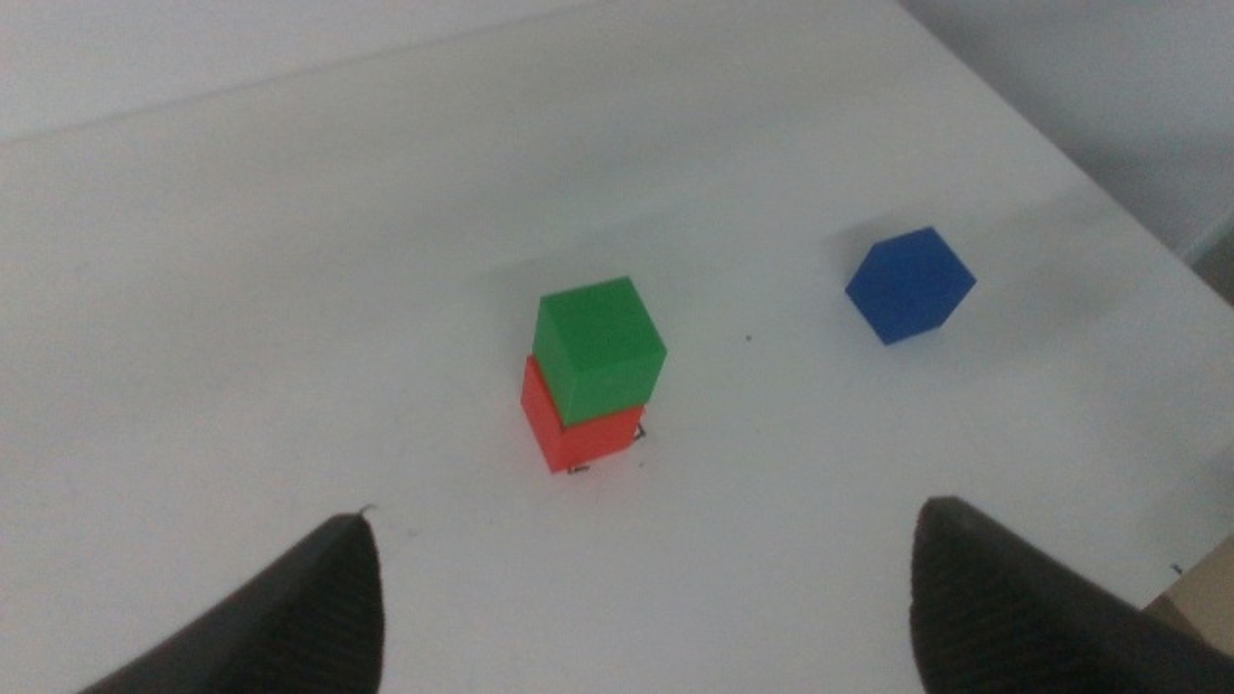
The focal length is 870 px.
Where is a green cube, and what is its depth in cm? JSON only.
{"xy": [598, 347], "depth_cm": 41.4}
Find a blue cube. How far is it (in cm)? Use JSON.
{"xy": [911, 286], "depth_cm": 54.5}
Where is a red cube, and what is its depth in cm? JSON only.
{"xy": [598, 436], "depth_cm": 47.1}
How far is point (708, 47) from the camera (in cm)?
71.7
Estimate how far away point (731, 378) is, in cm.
54.1
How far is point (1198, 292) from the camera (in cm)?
64.1
